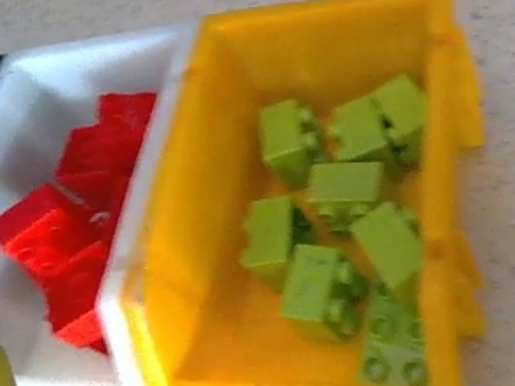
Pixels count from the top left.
Someone mistakenly called the bigger of these two the smaller one. Which did they call smaller, the green lego at (325, 287) or the yellow bin at (243, 63)? Answer: the yellow bin
If one were laid flat on top of the other, which could end up completely hidden from above, the green lego at (325, 287) or the yellow bin at (243, 63)? Answer: the green lego
Between saying the green brick at (344, 191) is on the photo's right and saying it is on the photo's left, which is the mistake, the second or the first? Answer: the second
